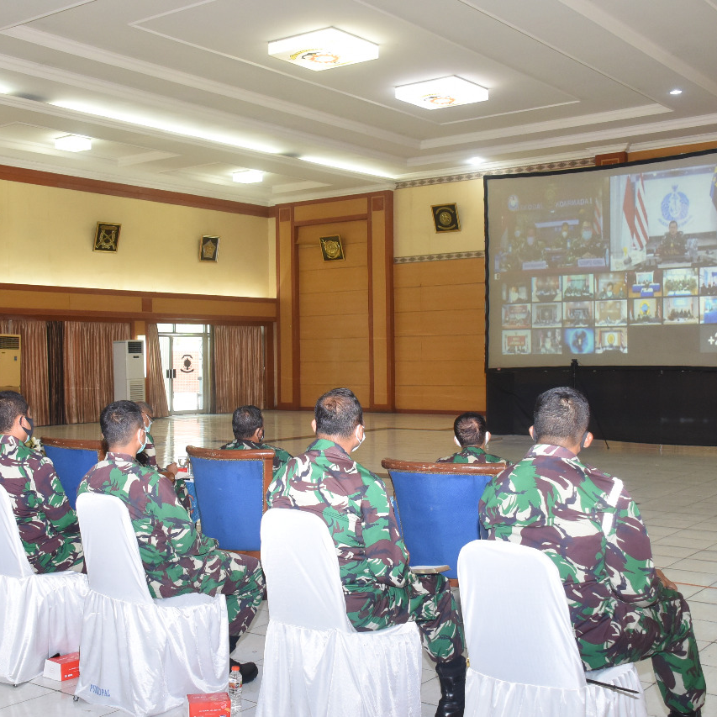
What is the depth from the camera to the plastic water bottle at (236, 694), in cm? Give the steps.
Edges: (236, 666), (234, 716)
Actual span across the view ≈ 19.4 cm
Span in the image = √((236 − 234)² + (716 − 666)²) = 50 px
Focal length ≈ 890 px
Distance from the camera = focal length × actual span / span in the image = 890 × 19.4 / 50 = 345.3 cm
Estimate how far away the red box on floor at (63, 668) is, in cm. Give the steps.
Edges: (44, 666), (79, 666)
Actual span across the view ≈ 14.5 cm
Span in the image = 79 − 44 = 35 px
Distance from the camera = focal length × actual span / span in the image = 890 × 14.5 / 35 = 368.7 cm
